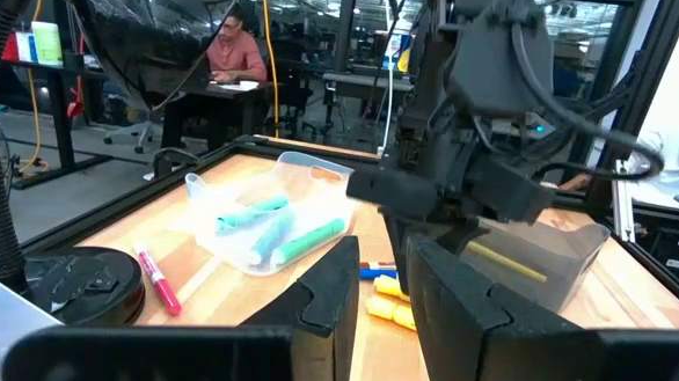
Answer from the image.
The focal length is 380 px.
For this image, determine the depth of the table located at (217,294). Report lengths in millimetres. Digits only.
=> 375
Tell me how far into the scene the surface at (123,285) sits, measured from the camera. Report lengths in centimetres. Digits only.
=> 32.6
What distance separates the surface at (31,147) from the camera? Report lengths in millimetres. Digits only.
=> 2890
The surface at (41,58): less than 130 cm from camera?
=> Nope
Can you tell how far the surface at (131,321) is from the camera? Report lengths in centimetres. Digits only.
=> 32.6
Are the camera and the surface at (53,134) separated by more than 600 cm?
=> Nope
